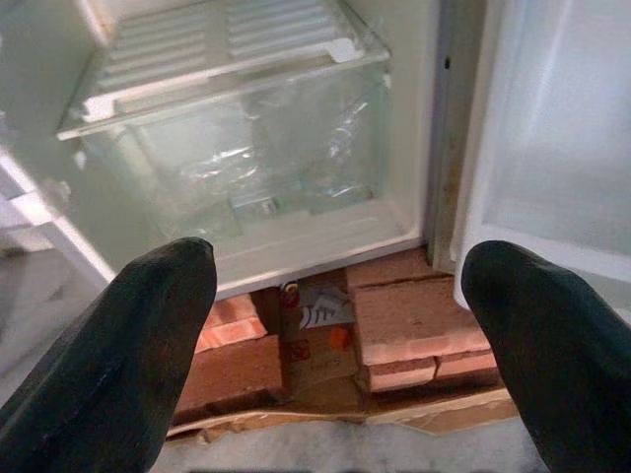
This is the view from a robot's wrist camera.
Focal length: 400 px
- estimated 3D distance, the flat cardboard sheet at (325,414) to the spot at pixel (589,408): 23in.
- farther object (the flat cardboard sheet at (325,414) | the spot at pixel (524,22)): The flat cardboard sheet at (325,414).
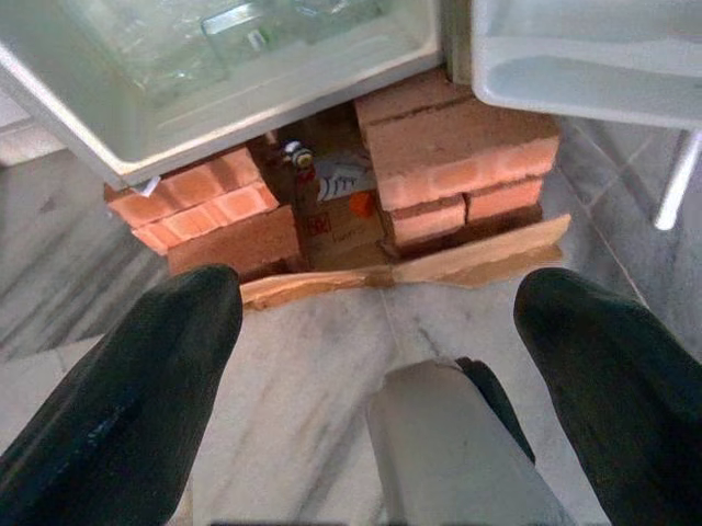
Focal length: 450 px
- estimated 3D distance, the marble floor at (328,362) to the spot at pixel (658,197): 20in.
- farther object (the spot at pixel (476,135) | the marble floor at (328,362)): The marble floor at (328,362).
